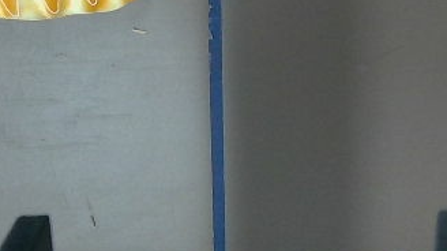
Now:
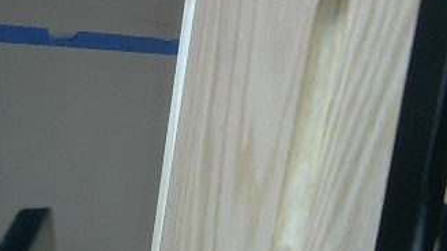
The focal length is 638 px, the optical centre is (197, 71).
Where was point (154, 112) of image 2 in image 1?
out of view
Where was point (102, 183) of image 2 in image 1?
out of view
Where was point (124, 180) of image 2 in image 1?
out of view
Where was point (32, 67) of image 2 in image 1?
out of view
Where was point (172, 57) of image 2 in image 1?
out of view
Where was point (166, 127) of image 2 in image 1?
out of view
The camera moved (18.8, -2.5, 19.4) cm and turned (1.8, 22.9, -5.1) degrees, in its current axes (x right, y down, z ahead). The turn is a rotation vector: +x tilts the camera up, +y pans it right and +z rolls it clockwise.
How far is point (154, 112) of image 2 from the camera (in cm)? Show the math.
Match in image 1: out of view, so can't triangulate
Estimated depth ≈ 38.5 cm
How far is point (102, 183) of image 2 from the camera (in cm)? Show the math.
Match in image 1: out of view, so can't triangulate
Estimated depth ≈ 38.4 cm
